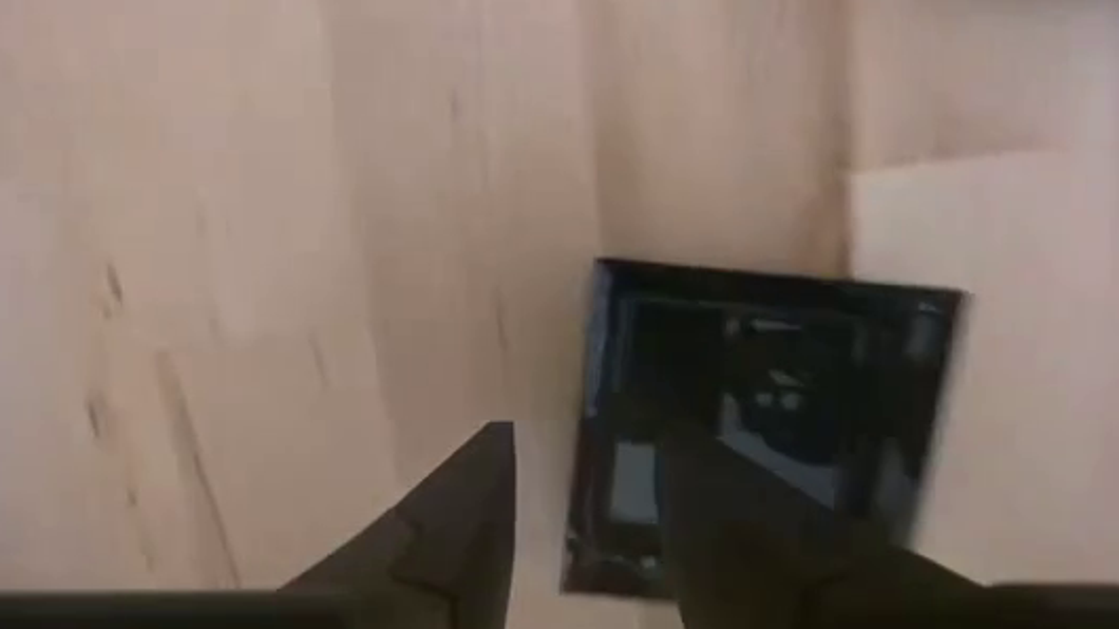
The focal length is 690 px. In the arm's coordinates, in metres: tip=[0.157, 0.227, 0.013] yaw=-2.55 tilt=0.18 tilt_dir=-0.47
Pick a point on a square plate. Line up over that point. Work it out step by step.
Square plate: pixel (763, 423)
Spot straight below the gripper: (589, 421)
Gap right in the picture: about 0.029 m
Gap up in the picture: about 0.001 m
Picture right, in the arm's axes = (cos(yaw), sin(yaw)) = (cos(-2.55), sin(-2.55)) = (-0.830, -0.558)
Picture up, in the arm's axes = (-sin(yaw), cos(yaw)) = (0.558, -0.830)
Move = gap right * picture right + gap up * picture up = 0.029 * (-0.830, -0.558) + 0.001 * (0.558, -0.830) = (-0.024, -0.017) m
New position = tip + move = (0.157, 0.227) + (-0.024, -0.017) = (0.133, 0.210) m
Distance to move = sqrt((-0.024)^2 + (-0.017)^2) = 0.029 m
Lined up before the move (within 0.02 m)? 0.029 >= 0.02, so no
